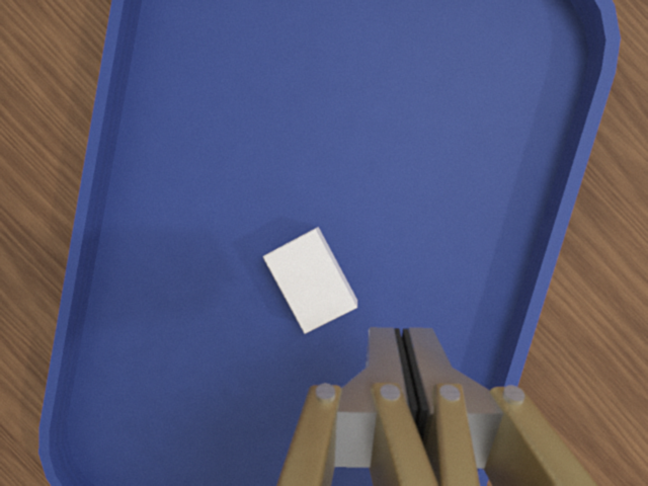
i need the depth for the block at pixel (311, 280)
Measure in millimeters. 178 millimeters
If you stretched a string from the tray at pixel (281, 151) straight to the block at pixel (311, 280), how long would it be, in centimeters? 5.9 centimeters
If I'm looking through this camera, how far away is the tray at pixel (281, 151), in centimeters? 18.7 centimeters
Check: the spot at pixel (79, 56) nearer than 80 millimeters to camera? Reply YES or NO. NO
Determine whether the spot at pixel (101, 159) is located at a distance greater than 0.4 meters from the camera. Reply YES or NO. NO
